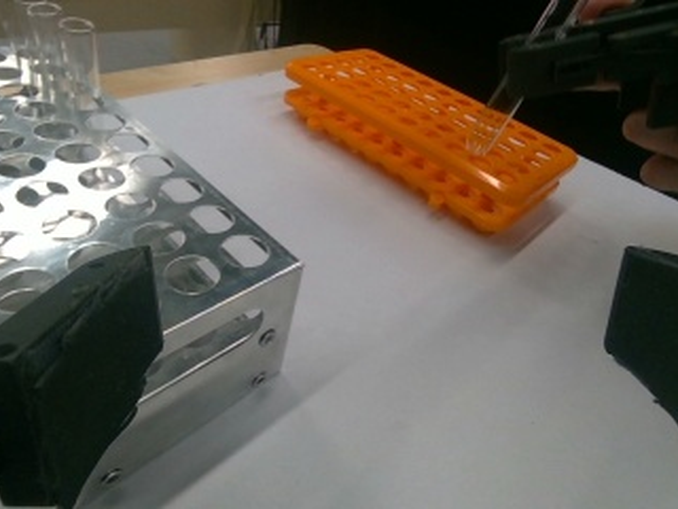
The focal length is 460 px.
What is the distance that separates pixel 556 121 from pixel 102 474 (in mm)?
1125

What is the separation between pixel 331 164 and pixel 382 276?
0.134m

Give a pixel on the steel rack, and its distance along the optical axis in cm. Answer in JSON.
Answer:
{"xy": [45, 202], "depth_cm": 17.6}

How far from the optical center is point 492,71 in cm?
114.5

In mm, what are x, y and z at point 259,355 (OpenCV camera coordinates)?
(-35, 44, 198)

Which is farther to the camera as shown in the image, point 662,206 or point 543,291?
point 662,206

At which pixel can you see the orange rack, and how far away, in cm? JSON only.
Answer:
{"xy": [426, 132], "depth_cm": 35.9}

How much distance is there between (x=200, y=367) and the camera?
0.171 m

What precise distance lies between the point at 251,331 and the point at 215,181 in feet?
0.603

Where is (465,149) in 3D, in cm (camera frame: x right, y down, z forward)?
(9.5, -7.9, 34.6)

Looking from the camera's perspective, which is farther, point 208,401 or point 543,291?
point 543,291

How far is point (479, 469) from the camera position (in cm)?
20.7

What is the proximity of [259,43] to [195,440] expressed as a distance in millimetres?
1885

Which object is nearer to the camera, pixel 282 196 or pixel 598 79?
pixel 598 79

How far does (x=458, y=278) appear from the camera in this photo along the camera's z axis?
307mm

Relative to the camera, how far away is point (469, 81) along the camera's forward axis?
1187 mm

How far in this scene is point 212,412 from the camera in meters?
0.197

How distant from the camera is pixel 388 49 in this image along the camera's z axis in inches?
53.18

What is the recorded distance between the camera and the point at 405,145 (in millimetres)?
354
